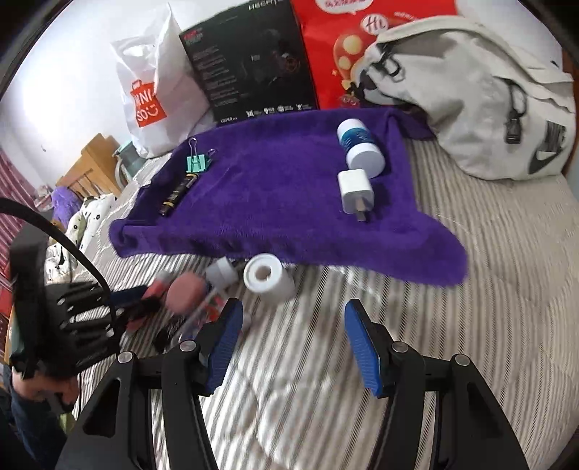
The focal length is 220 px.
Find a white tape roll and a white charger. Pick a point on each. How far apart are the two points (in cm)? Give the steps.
White tape roll: pixel (266, 278), depth ≈ 15.6 cm
White charger: pixel (356, 191), depth ≈ 17.0 cm
Gap across the image ≈ 9.7 cm
Depth gap = 17.0 − 15.6 = 1.4 cm
Straight-line distance = √(gap across the image² + depth gap²) = √(9.7² + 1.4²) = 9.8 cm
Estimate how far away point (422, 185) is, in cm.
19.6
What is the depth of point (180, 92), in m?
0.304
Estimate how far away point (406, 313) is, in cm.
13.7
